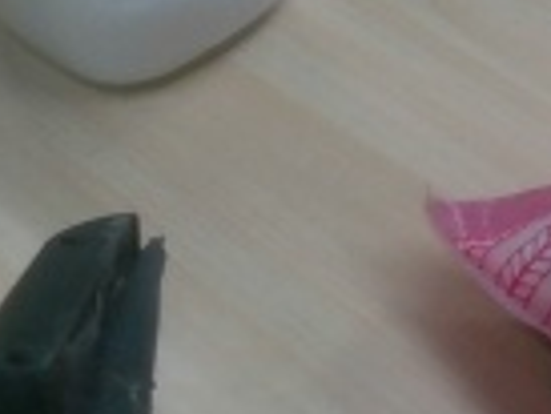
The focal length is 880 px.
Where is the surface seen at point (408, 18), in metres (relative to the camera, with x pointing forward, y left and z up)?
(0.244, -0.037, 0.052)

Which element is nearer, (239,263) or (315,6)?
(239,263)

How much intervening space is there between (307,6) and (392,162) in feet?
0.205

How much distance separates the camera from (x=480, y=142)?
21.4 centimetres

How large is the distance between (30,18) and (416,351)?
127 mm

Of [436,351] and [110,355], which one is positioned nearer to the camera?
[110,355]

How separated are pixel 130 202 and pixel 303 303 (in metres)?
0.049

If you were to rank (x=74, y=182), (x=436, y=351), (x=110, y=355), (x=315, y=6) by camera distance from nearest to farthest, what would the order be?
(x=110, y=355)
(x=436, y=351)
(x=74, y=182)
(x=315, y=6)

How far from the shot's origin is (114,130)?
0.720 ft

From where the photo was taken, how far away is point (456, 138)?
21.5 centimetres

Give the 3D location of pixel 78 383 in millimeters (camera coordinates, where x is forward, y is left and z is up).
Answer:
(74, 17, -15)

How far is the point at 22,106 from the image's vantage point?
0.226 metres

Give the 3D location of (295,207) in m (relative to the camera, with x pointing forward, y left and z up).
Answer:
(0.203, -0.005, 0.000)

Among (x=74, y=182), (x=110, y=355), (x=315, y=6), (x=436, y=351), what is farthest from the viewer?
(x=315, y=6)

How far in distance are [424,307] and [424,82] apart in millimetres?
69

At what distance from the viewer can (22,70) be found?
0.235m

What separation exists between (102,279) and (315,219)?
119 mm

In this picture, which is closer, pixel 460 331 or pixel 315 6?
pixel 460 331

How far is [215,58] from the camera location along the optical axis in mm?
235

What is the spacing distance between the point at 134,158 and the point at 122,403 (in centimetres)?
13.8

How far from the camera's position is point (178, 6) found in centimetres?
21.5

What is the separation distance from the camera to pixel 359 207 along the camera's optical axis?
0.663 ft

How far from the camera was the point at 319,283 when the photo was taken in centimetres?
18.9
